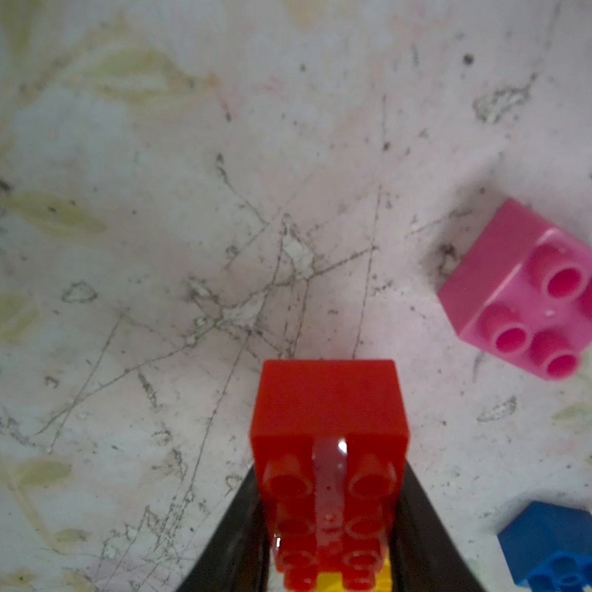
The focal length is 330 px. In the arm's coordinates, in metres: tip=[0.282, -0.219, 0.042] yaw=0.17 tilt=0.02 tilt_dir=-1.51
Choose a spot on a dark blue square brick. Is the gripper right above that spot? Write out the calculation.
Dark blue square brick: at (557, 549)
Spot straight below the gripper: (329, 476)
Gap right in the image ≈ 0.094 m
Gap up in the image ≈ -0.065 m
Image right, in the arm's axes = (cos(yaw), sin(yaw)) = (cos(0.17), sin(0.17)) = (0.986, 0.169)
Image up, in the arm's axes = (-sin(yaw), cos(yaw)) = (-0.169, 0.986)
Move = gap right * image right + gap up * image up = 0.094 * (0.986, 0.169) + (-0.065) * (-0.169, 0.986) = (0.104, -0.048) m
Target = tip + move = (0.282, -0.219) + (0.104, -0.048) = (0.386, -0.267) m
Distance to move = sqrt(0.104^2 + (-0.048)^2) = 0.115 m
Lined up (within 0.02 m)? 0.115 >= 0.02, so no
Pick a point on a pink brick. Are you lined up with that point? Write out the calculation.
Pink brick: at (534, 294)
Spot straight below the gripper: (329, 476)
Gap right in the image ≈ 0.047 m
Gap up in the image ≈ 0.052 m
Image right, in the arm's axes = (cos(yaw), sin(yaw)) = (cos(0.17), sin(0.17)) = (0.986, 0.169)
Image up, in the arm's axes = (-sin(yaw), cos(yaw)) = (-0.169, 0.986)
Move = gap right * image right + gap up * image up = 0.047 * (0.986, 0.169) + 0.052 * (-0.169, 0.986) = (0.038, 0.059) m
Target = tip + move = (0.282, -0.219) + (0.038, 0.059) = (0.320, -0.160) m
Distance to move = sqrt(0.038^2 + 0.059^2) = 0.070 m
Lined up (within 0.02 m)? 0.070 >= 0.02, so no
